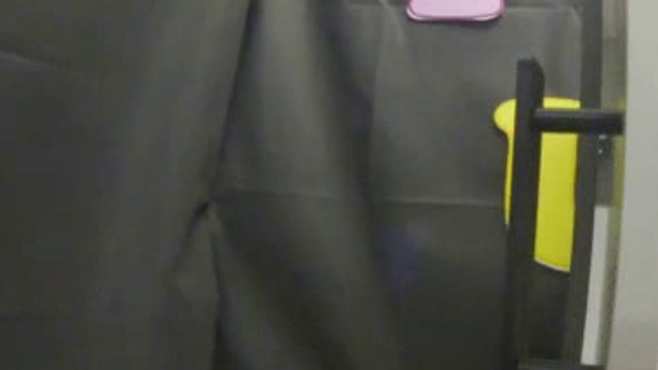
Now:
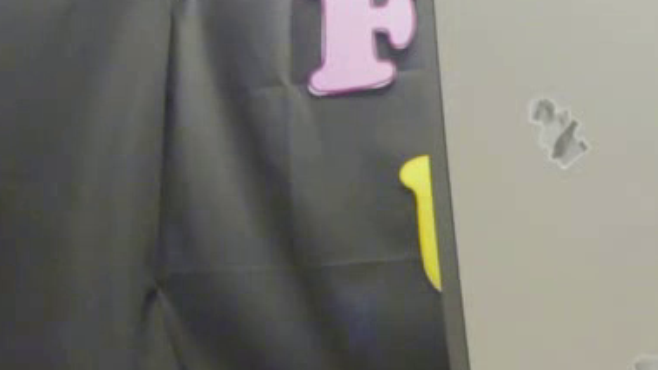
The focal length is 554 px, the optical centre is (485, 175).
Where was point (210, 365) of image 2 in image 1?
[252, 292]
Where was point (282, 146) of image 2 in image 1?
[369, 69]
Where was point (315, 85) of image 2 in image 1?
[414, 9]
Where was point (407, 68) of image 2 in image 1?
[516, 4]
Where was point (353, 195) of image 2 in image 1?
[438, 130]
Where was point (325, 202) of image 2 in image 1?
[406, 133]
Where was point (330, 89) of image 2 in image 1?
[430, 15]
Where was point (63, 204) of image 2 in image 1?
[121, 103]
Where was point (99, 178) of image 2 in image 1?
[166, 81]
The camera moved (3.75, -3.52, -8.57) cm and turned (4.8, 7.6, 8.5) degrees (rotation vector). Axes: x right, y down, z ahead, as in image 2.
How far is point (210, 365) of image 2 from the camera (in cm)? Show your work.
Match in image 1: (252, 292)
Lens distortion: too large to triangulate
Estimated depth: about 103.7 cm
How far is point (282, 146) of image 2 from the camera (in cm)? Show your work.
Match in image 1: (369, 69)
Lens distortion: too large to triangulate
Estimated depth: about 114.7 cm
